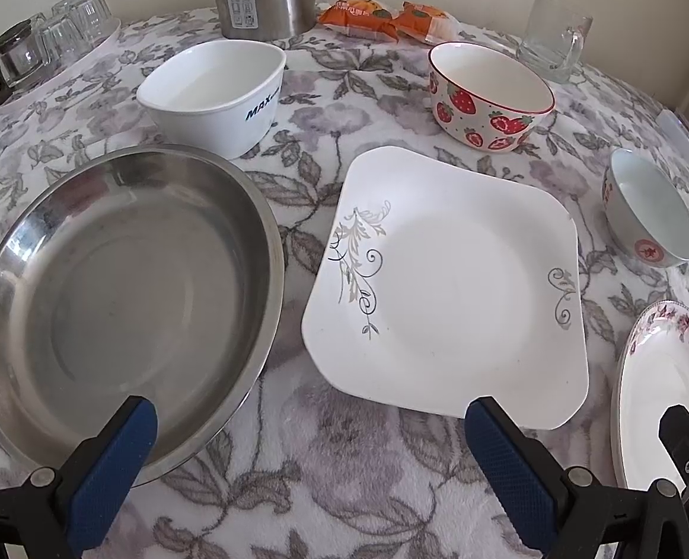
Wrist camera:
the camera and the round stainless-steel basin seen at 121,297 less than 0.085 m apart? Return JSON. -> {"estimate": false}
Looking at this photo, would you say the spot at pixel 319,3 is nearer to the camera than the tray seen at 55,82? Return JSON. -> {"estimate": false}
